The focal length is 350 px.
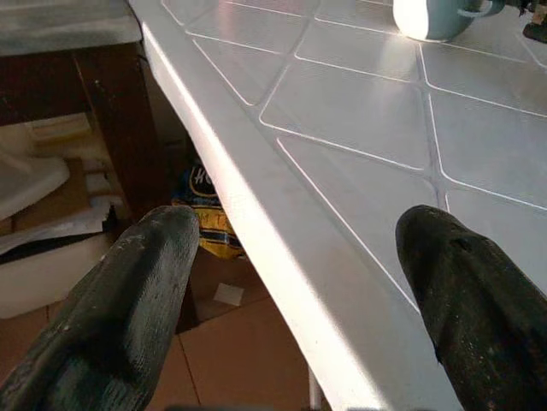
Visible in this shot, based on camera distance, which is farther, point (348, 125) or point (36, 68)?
point (36, 68)

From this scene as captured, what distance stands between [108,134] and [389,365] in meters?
0.385

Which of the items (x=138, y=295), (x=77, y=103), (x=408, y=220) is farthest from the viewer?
(x=77, y=103)

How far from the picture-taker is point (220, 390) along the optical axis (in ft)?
2.463

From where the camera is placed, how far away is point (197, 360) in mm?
789

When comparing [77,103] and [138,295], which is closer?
[138,295]

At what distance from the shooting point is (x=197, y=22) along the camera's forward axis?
1.066ft

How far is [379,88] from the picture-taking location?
24.8 cm

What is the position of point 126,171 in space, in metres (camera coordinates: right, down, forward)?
(-0.190, -0.045, 0.433)

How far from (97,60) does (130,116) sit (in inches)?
2.61

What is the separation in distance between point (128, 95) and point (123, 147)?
0.069 metres

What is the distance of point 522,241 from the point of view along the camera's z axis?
0.154 m

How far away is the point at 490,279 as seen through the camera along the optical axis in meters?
0.067

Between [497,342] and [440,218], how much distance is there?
3.6 centimetres

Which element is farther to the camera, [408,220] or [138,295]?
[408,220]

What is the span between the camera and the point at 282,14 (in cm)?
35.3

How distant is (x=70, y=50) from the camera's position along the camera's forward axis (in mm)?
313

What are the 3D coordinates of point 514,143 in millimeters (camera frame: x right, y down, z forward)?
(144, -39, 209)

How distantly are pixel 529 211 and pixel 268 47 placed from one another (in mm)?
225

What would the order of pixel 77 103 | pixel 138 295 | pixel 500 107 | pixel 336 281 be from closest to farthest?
pixel 138 295 → pixel 336 281 → pixel 500 107 → pixel 77 103

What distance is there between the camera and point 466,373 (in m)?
0.069

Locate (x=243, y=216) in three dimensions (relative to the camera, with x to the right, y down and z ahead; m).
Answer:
(-0.018, 0.005, 0.177)
